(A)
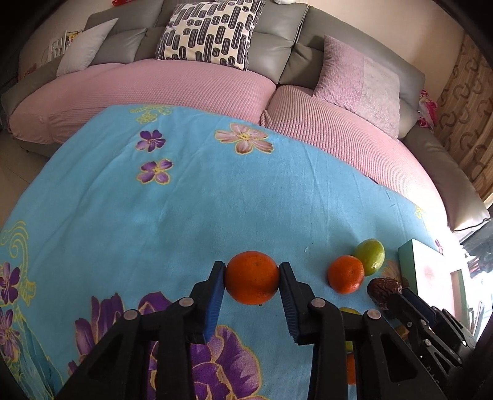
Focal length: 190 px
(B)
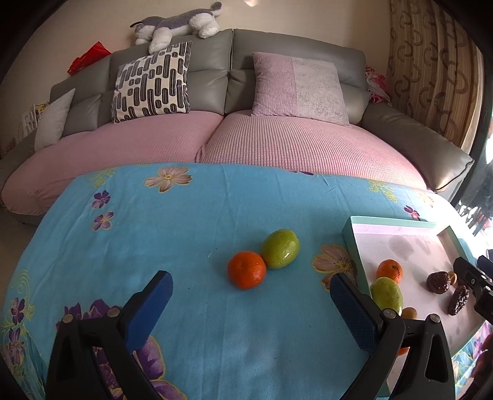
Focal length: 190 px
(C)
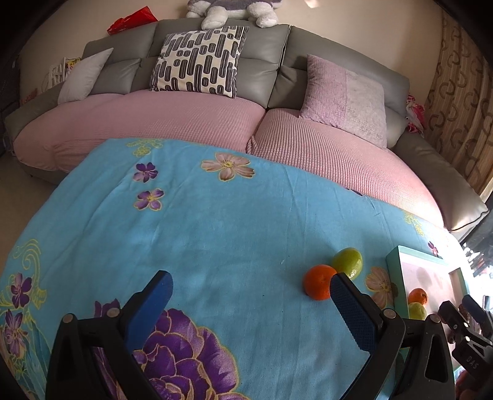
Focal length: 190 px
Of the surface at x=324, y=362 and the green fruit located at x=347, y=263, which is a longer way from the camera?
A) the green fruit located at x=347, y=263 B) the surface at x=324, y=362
A) the green fruit located at x=347, y=263
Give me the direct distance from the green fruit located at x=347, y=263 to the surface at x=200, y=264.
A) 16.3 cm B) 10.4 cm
A) 16.3 cm
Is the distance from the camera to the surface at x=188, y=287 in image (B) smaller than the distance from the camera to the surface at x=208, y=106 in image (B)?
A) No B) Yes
B) Yes
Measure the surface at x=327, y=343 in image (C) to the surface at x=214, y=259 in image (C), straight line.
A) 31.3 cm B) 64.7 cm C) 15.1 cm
C) 15.1 cm
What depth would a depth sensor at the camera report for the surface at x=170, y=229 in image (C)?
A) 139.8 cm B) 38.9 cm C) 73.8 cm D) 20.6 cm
D) 20.6 cm
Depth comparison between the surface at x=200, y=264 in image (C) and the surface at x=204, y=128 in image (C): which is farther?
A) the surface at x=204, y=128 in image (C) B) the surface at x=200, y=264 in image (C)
A) the surface at x=204, y=128 in image (C)
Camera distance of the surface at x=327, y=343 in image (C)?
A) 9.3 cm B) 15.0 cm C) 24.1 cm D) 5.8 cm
B) 15.0 cm
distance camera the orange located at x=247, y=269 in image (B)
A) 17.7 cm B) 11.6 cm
A) 17.7 cm
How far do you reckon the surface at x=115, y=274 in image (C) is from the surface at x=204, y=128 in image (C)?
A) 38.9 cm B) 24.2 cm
A) 38.9 cm
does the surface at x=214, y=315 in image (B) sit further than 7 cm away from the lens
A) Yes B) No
A) Yes
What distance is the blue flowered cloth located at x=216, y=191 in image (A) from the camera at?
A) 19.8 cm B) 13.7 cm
A) 19.8 cm
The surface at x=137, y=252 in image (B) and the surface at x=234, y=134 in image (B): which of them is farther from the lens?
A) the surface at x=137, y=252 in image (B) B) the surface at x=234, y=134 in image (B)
B) the surface at x=234, y=134 in image (B)
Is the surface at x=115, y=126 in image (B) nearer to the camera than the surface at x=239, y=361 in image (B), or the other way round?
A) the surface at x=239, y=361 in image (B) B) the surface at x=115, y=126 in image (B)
A) the surface at x=239, y=361 in image (B)
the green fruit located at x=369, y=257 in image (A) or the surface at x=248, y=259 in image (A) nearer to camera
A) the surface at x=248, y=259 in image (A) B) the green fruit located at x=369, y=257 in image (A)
A) the surface at x=248, y=259 in image (A)
